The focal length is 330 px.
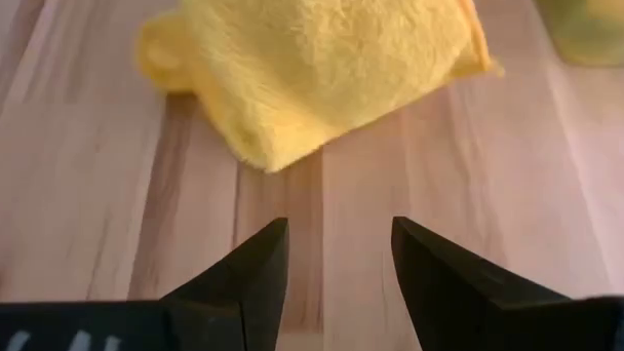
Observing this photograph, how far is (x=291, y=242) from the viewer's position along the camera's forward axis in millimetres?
157

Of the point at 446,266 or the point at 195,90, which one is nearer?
the point at 446,266

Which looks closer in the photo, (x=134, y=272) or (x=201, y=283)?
(x=201, y=283)

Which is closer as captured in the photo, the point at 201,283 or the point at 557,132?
the point at 201,283

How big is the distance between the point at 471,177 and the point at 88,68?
0.222 m

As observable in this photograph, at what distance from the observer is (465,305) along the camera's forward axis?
0.210ft

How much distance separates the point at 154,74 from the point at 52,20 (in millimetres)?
97

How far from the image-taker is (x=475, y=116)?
0.183m

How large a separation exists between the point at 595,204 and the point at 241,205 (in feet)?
0.580

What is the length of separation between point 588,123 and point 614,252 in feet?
0.233

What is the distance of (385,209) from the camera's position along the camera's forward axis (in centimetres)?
16.3

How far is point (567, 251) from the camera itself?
0.156 metres

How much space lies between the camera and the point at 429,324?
0.079 m

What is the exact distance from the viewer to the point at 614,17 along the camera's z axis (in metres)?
0.177

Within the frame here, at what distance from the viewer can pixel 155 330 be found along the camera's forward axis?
3.6 cm

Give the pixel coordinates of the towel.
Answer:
(317, 61)

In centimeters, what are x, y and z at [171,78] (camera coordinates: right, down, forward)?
(-7.2, -5.0, 17.0)

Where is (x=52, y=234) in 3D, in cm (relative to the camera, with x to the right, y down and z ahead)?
(-12.3, 2.8, 15.7)
